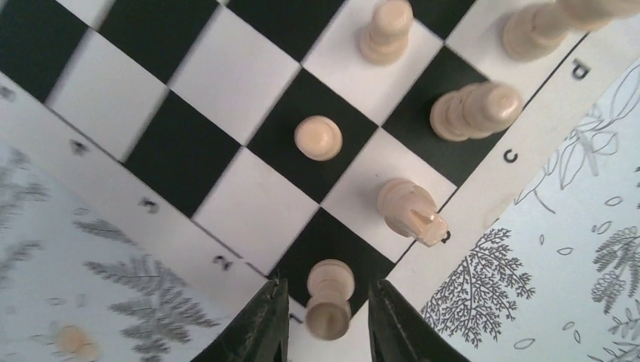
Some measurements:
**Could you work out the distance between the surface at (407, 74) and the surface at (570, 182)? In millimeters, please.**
approx. 72 mm

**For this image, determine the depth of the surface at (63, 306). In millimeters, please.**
approx. 141 mm

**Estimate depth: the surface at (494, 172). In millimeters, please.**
approx. 120 mm

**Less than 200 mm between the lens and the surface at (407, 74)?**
yep

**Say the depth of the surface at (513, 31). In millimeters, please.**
approx. 109 mm

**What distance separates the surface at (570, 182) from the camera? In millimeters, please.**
approx. 119 mm

